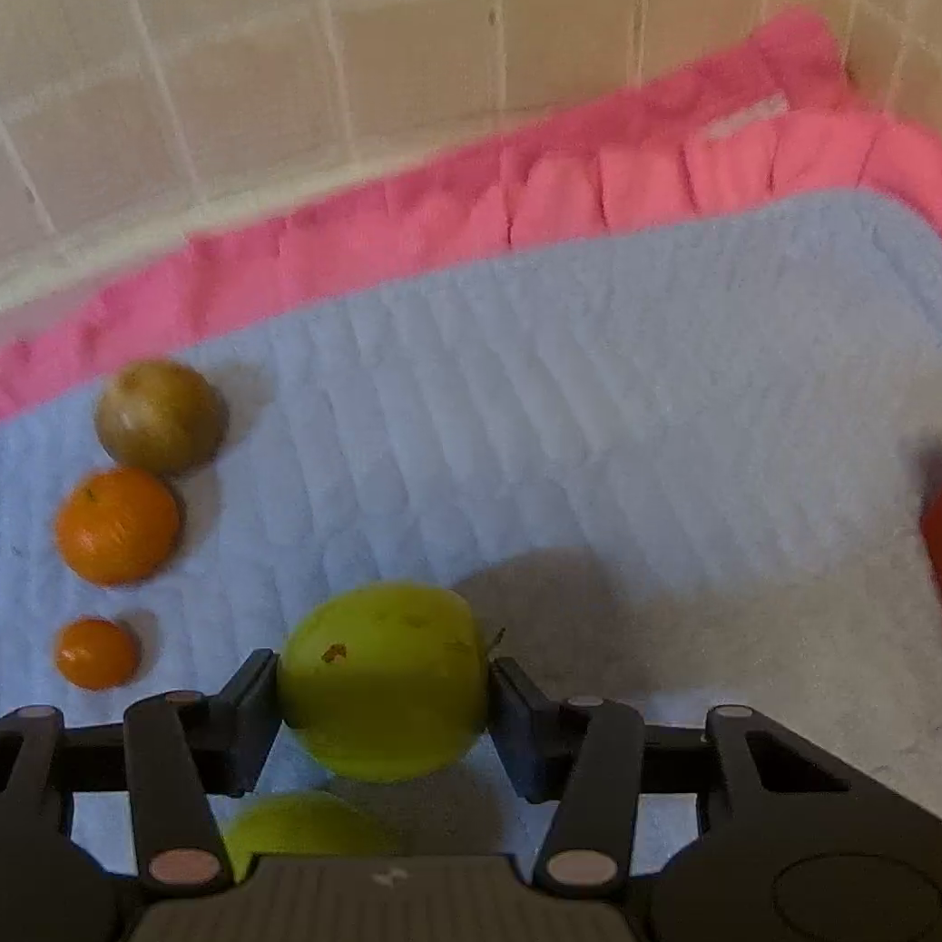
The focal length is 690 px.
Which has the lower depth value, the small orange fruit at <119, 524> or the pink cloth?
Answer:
small orange fruit
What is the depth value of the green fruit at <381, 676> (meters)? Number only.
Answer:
0.12
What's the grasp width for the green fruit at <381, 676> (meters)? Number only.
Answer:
0.04
